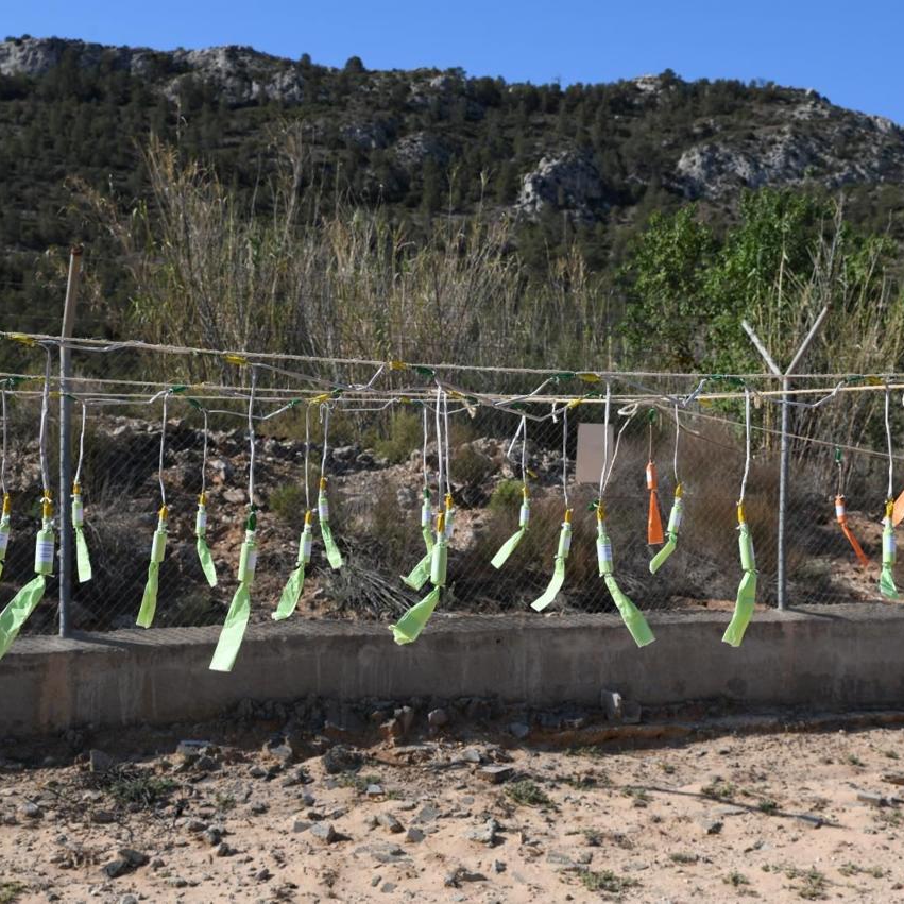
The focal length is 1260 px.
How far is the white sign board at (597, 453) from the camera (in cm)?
687.1
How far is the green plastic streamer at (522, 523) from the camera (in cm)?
560.5
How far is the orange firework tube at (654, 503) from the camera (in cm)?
595.3
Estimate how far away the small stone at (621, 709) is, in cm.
732.8
